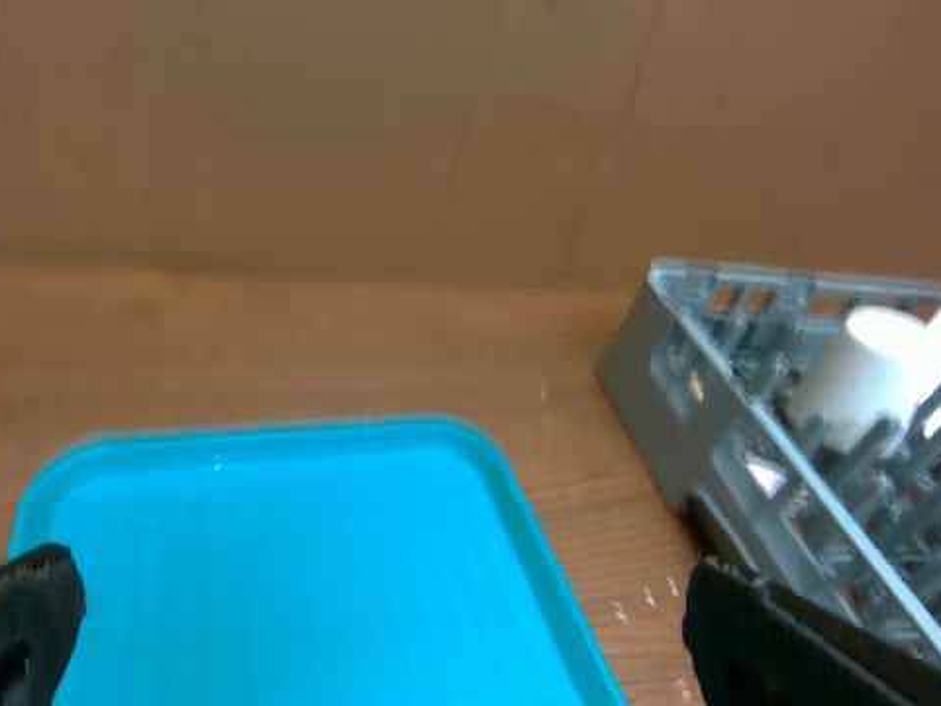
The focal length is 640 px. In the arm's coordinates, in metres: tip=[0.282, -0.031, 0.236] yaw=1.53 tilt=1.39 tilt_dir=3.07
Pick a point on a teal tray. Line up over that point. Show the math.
Teal tray: at (287, 569)
Spot straight below the gripper: below the image
Error right in the image ≈ -0.019 m
Error up in the image ≈ 0.164 m
Image right, in the arm's axes = (cos(yaw), sin(yaw)) = (cos(1.53), sin(1.53)) = (0.041, 0.999)
Image up, in the arm's axes = (-sin(yaw), cos(yaw)) = (-0.999, 0.041)
Move = error right × image right + error up × image up = -0.019 × (0.041, 0.999) + 0.164 × (-0.999, 0.041) = (-0.165, -0.012) m
Goal = tip + move = (0.282, -0.031) + (-0.165, -0.012) = (0.117, -0.043) m
Distance to move = √((-0.165)² + (-0.012)²) = 0.165 m
Lined up before the move (within 0.02 m)? 0.165 ≥ 0.02, so no
